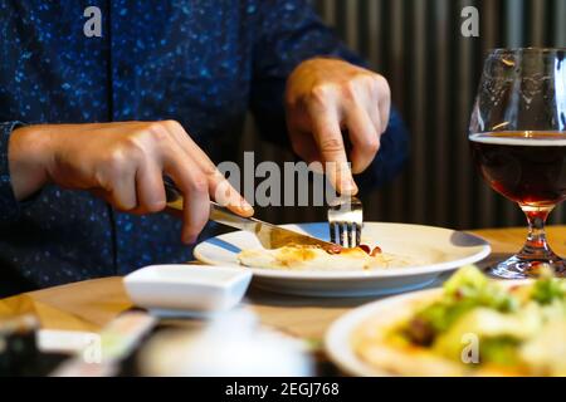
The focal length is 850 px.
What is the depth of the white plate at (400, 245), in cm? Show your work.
Endpoints: (193, 254), (490, 254)
Real size ≈ 33.8 cm
Apparent size = 490 - 193 = 297 px
Distance from the camera = focal length · real size / apparent size = 850 · 33.8 / 297 = 96.7 cm
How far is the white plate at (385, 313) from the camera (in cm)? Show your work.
Endpoints: (329, 360), (440, 288)
Real size ≈ 9.8 cm
Apparent size = √((440 - 329)² + (360 - 288)²) = 132 px
Distance from the camera = focal length · real size / apparent size = 850 · 9.8 / 132 = 63.1 cm
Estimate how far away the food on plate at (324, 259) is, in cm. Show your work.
Endpoints: (238, 260), (408, 260)
Real size ≈ 18.1 cm
Apparent size = 408 - 238 = 170 px
Distance from the camera = focal length · real size / apparent size = 850 · 18.1 / 170 = 90.5 cm
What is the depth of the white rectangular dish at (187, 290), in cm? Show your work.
Endpoints: (123, 284), (247, 289)
Real size ≈ 11.2 cm
Apparent size = √((247 - 123)² + (289 - 284)²) = 124 px
Distance from the camera = focal length · real size / apparent size = 850 · 11.2 / 124 = 76.8 cm
